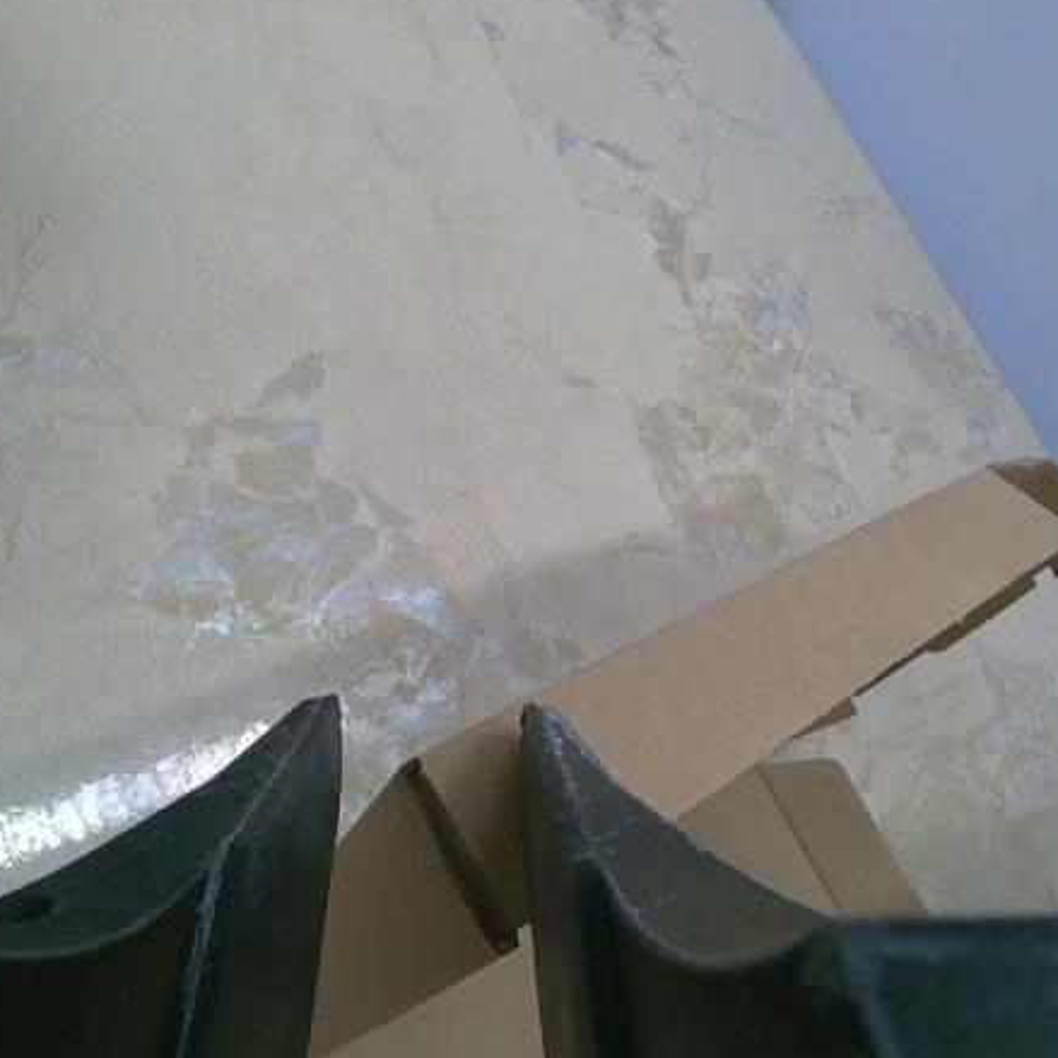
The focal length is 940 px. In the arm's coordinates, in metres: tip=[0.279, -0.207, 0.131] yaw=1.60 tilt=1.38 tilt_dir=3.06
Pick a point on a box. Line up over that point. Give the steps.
Box: at (425, 1037)
Where the gripper would land: (428, 724)
Gap right in the picture ≈ 0.064 m
Gap up in the picture ≈ -0.039 m
Picture right, in the arm's axes = (cos(yaw), sin(yaw)) = (cos(1.60), sin(1.60)) = (-0.029, 1.000)
Picture up, in the arm's axes = (-sin(yaw), cos(yaw)) = (-1.000, -0.029)
Move = gap right * picture right + gap up * picture up = 0.064 * (-0.029, 1.000) + (-0.039) * (-1.000, -0.029) = (0.037, 0.065) m
New position = tip + move = (0.279, -0.207) + (0.037, 0.065) = (0.316, -0.142) m
Distance to move = sqrt(0.037^2 + 0.065^2) = 0.075 m
Lined up before moving (within 0.02 m)? 0.075 >= 0.02, so no
